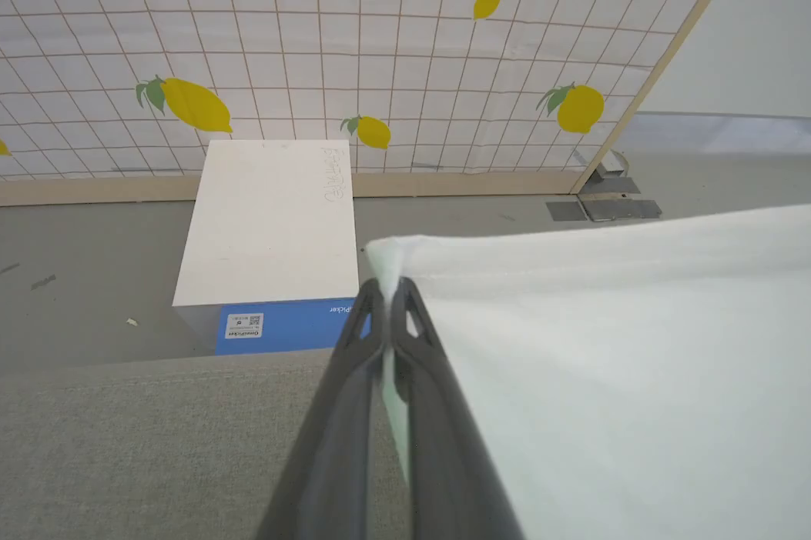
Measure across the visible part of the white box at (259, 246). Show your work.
Actual span: about 22.2 cm
Endpoints: (184, 247), (355, 246)
Span in pixels = sqrt((355 - 184)^2 + (247 - 246)^2) = 171 px
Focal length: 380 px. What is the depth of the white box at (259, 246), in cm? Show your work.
Depth = focal length * actual span / span in pixels = 380 * 22.2 / 171 = 49.3 cm
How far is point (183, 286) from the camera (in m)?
0.462
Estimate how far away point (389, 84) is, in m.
0.547
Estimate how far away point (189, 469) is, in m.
0.177
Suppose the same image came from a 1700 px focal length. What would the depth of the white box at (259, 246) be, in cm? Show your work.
Depth = focal length * actual span / span in pixels = 1700 * 22.2 / 171 = 220.7 cm
